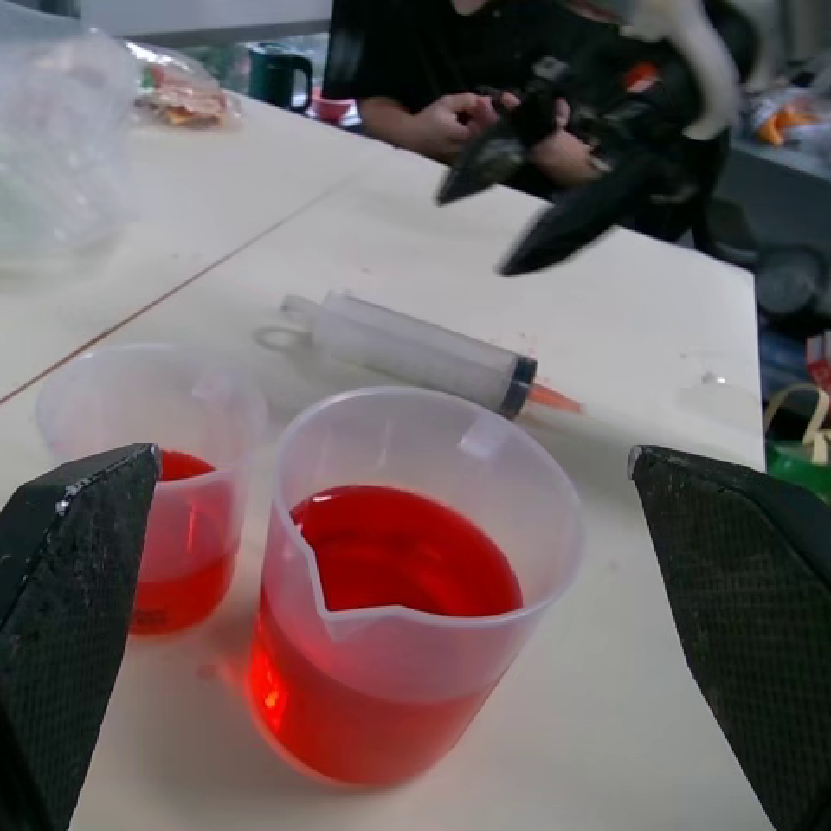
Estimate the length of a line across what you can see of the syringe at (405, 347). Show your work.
True size ≈ 19.8 cm
Endpoints: (282, 306), (581, 407)
Apparent size = √((581 − 282)² + (407 − 306)²) = 316 px
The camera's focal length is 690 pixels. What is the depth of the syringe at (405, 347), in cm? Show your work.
Depth = focal length × true size ÷ apparent size = 690 × 19.8 ÷ 316 = 43.2 cm
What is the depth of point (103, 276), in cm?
43.7
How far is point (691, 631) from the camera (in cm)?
8.5
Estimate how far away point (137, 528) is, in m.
0.092
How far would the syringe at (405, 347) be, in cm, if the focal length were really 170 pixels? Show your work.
Depth = focal length × true size ÷ apparent size = 170 × 19.8 ÷ 316 = 10.7 cm
